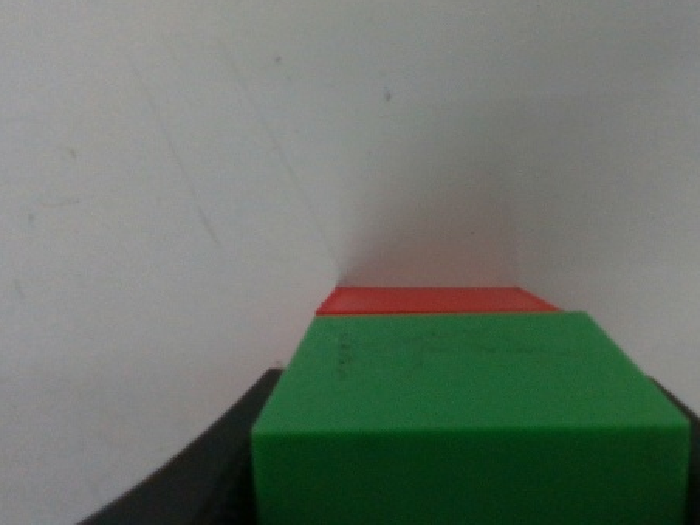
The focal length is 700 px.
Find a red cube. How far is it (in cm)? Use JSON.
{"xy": [435, 299], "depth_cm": 17.5}
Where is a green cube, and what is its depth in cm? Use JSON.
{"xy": [471, 417], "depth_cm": 8.7}
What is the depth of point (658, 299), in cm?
18.7
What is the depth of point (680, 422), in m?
0.10
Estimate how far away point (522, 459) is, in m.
0.09
